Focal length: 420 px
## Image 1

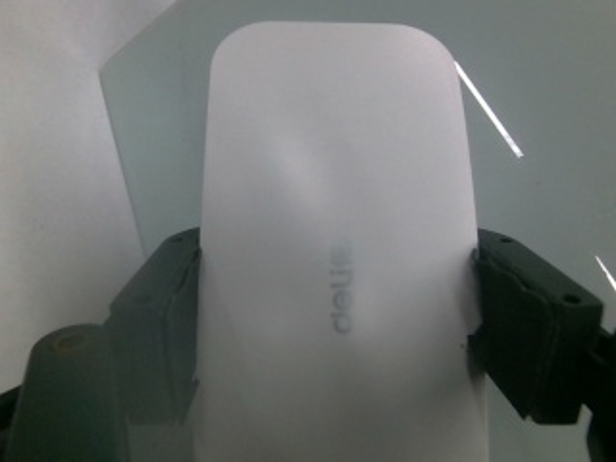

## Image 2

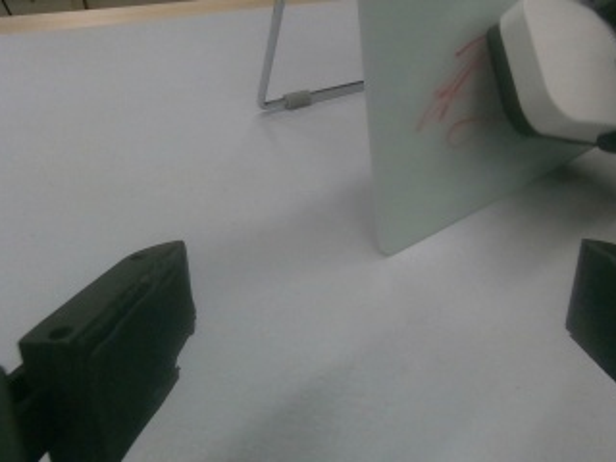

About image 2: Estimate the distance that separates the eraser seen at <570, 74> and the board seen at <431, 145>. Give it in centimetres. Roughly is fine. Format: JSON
{"value_cm": 7}
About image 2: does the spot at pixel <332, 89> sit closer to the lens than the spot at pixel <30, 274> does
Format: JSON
{"value": false}
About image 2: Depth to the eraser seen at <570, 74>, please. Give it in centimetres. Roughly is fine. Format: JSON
{"value_cm": 18}
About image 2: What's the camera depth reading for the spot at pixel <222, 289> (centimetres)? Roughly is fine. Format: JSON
{"value_cm": 18}
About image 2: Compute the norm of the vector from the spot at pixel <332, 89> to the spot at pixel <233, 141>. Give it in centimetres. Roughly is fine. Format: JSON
{"value_cm": 9}
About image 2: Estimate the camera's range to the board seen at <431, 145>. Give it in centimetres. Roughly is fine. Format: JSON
{"value_cm": 19}
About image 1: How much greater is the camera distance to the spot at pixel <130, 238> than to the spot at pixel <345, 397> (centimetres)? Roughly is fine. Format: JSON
{"value_cm": 9}
